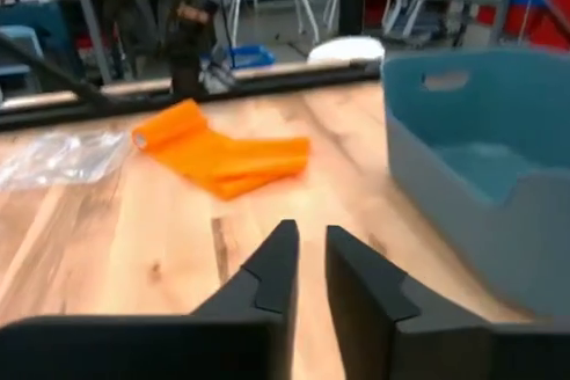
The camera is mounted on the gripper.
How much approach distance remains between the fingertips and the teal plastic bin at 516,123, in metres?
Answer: Looks like 0.318 metres.
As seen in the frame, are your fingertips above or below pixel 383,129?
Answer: The fingertips appear below pixel 383,129 in the frame.
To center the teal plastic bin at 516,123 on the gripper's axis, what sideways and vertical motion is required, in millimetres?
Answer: The gripper should go 258 millimetres to the right and 39 millimetres down.
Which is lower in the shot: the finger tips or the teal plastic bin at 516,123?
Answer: In the shot, the finger tips appear lower than the teal plastic bin at 516,123.
